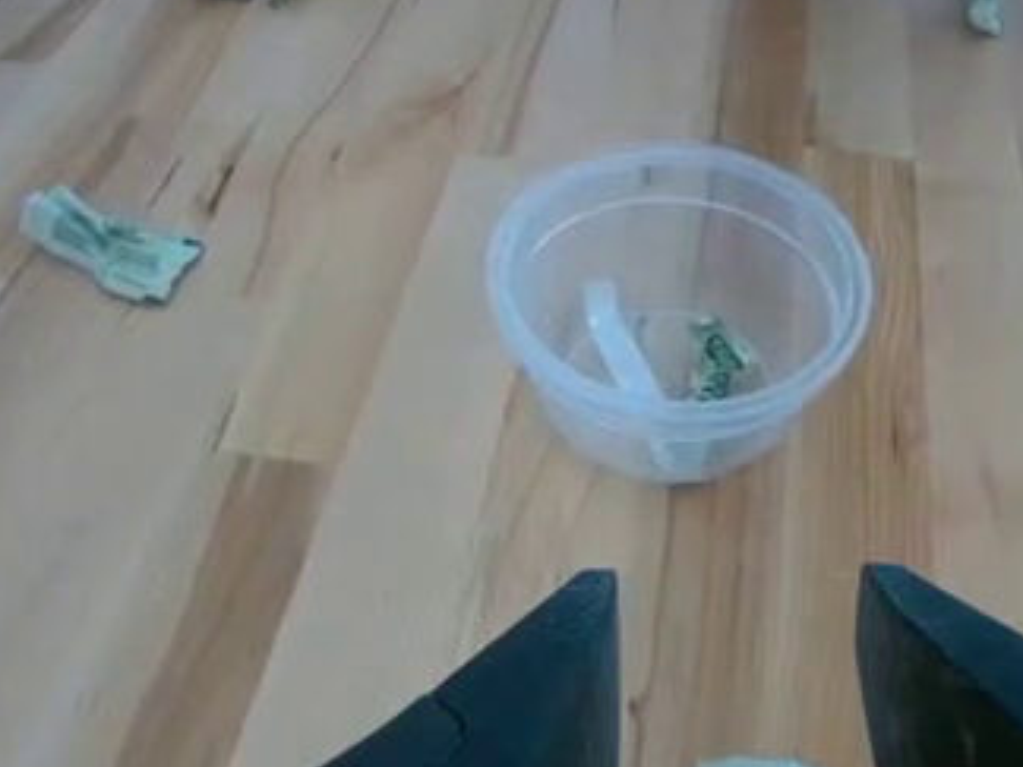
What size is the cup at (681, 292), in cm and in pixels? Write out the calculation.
True span: about 10.2 cm
Endpoints: (612, 153), (762, 452)
Span in the image = sqrt((762 - 612)^2 + (452 - 153)^2) = 335 px
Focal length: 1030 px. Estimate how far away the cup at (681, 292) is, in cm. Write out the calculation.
Distance from the camera = focal length * true span / span in the image = 1030 * 10.2 / 335 = 31.4 cm
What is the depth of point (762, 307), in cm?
34.7
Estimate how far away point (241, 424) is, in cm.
30.9
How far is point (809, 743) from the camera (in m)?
0.259
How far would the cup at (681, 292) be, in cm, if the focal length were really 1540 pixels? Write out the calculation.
Distance from the camera = focal length * true span / span in the image = 1540 * 10.2 / 335 = 46.9 cm
